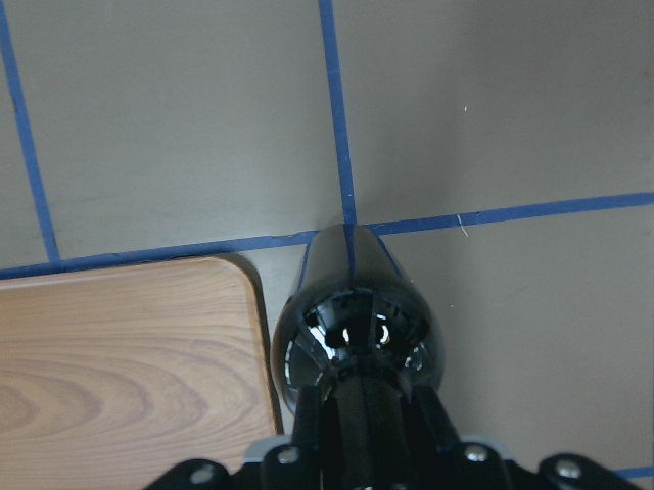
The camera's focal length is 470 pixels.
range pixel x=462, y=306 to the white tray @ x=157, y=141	Not in this picture
tray position in the image	x=112, y=358
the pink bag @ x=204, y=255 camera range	Pink bag not found
